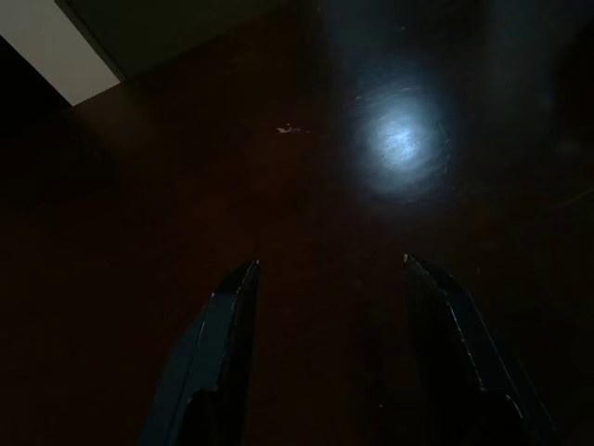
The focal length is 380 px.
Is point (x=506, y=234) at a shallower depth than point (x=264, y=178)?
Yes
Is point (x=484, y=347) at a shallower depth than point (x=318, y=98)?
Yes
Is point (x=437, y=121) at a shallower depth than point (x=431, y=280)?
No
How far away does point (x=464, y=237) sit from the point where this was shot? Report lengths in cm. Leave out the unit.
21
